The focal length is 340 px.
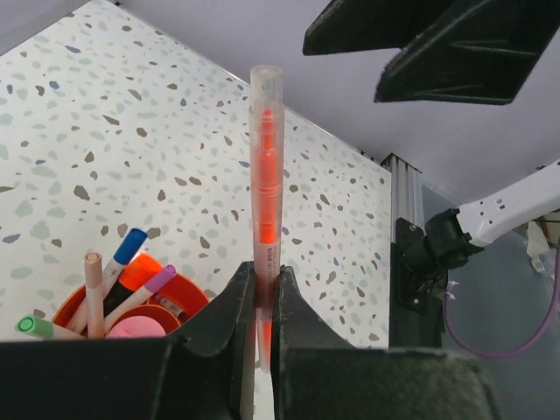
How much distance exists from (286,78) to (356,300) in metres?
0.490

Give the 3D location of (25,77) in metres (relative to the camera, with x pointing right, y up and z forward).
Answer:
(-0.369, 0.192, 0.479)

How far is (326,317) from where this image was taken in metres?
0.522

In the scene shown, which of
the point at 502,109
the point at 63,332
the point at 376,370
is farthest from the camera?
the point at 502,109

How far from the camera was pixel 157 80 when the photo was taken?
1.962 ft

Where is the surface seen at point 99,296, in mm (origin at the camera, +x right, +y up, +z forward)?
(-157, -70, 286)

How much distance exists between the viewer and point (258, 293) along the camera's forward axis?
104 mm

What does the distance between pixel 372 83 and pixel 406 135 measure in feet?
0.507

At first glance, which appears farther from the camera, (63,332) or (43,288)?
(43,288)

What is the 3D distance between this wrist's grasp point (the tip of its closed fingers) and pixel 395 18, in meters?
0.166

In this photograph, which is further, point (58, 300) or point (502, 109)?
point (502, 109)

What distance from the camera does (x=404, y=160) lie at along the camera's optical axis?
2.785ft

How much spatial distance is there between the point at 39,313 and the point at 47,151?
0.212 metres

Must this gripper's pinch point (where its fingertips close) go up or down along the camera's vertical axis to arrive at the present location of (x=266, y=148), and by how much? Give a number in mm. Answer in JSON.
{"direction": "up", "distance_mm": 42}

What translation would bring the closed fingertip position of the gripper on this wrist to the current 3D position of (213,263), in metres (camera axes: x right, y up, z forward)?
(-0.093, -0.047, 0.327)

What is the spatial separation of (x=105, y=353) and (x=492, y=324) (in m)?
0.829

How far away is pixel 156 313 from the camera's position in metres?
0.299

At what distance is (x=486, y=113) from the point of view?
71.6cm

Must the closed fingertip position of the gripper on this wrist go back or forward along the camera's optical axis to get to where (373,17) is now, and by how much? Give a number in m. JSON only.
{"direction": "forward", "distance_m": 0.042}

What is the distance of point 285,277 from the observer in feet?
0.396

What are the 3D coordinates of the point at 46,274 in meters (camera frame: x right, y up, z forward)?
(-0.264, -0.068, 0.373)

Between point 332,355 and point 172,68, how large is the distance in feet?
2.280

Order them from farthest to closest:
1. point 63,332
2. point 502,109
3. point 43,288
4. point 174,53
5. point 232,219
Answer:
point 502,109
point 174,53
point 232,219
point 43,288
point 63,332

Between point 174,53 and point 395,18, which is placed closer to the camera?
point 395,18

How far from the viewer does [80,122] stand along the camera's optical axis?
484 mm

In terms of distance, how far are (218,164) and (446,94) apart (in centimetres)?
44.7

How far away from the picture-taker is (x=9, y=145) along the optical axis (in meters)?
0.421
